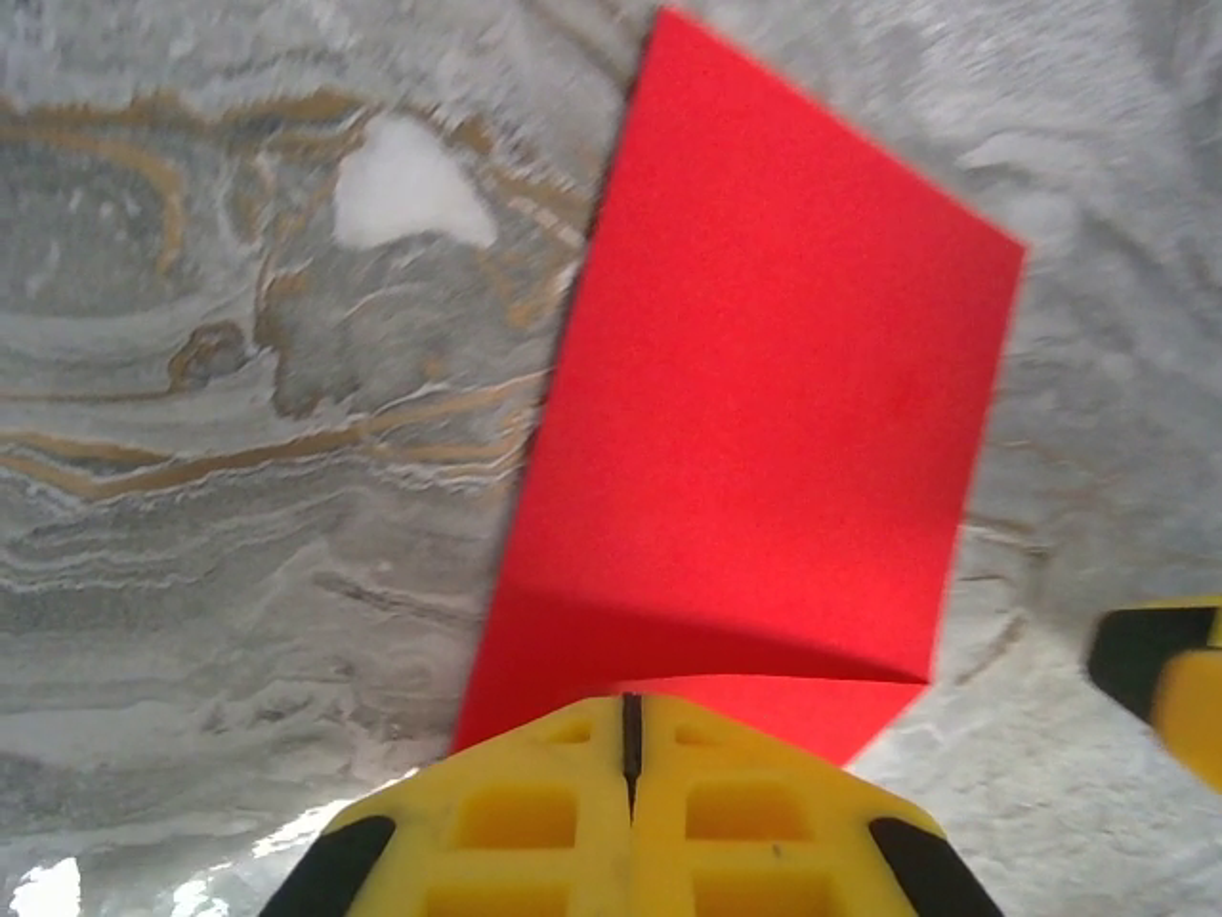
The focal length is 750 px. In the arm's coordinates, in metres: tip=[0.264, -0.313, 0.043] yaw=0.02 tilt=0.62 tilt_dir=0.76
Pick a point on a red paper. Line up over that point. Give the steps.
Red paper: at (753, 457)
Going straight down, the gripper lands at: (551, 679)
Gap right in the picture: about 0.037 m
Gap up in the picture: about 0.034 m
Picture right, in the arm's axes = (cos(yaw), sin(yaw)) = (cos(0.02), sin(0.02)) = (1.000, 0.020)
Picture up, in the arm's axes = (-sin(yaw), cos(yaw)) = (-0.020, 1.000)
Move = gap right * picture right + gap up * picture up = 0.037 * (1.000, 0.020) + 0.034 * (-0.020, 1.000) = (0.036, 0.035) m
New position = tip + move = (0.264, -0.313) + (0.036, 0.035) = (0.300, -0.278) m
Length of the move = sqrt(0.036^2 + 0.035^2) = 0.050 m
Lined up before moving (within 0.02 m)? 0.050 >= 0.02, so no
